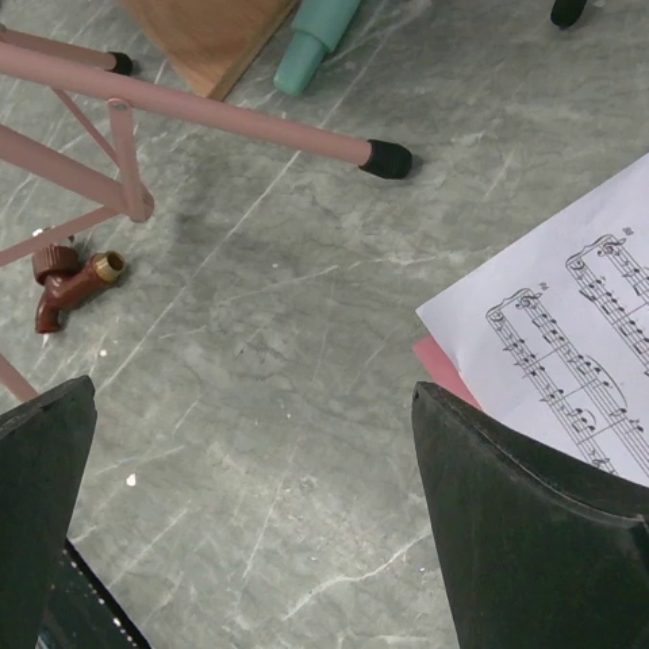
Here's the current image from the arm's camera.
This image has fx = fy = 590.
**Question:** fingertips to the wooden board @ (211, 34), forward component along the gripper's axis only in cm? Answer in JSON.
**Answer:** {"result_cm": 37.7}

**Question:** Which direction and how far sideways to align the fingertips with the wooden board in cm? Answer in JSON. Positive means left.
**Answer:** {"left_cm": 4.2}

